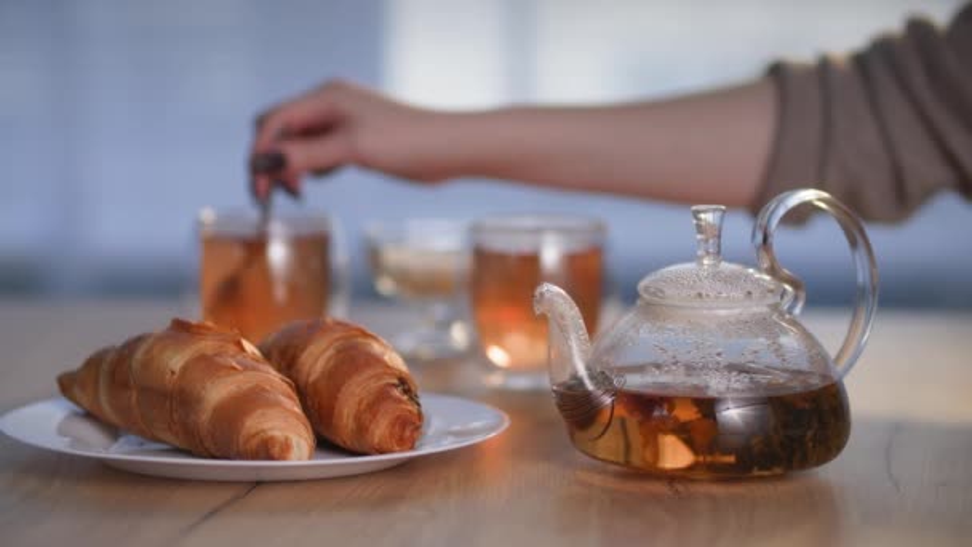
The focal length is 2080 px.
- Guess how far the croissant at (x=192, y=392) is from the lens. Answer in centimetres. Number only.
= 112.6
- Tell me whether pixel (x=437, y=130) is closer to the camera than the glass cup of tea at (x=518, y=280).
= No
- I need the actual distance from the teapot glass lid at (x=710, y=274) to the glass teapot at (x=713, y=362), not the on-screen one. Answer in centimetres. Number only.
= 5.0
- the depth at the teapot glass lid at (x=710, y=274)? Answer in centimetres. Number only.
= 113.9
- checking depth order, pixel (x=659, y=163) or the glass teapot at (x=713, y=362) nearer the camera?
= glass teapot at (x=713, y=362)
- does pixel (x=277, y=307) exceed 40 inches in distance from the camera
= Yes
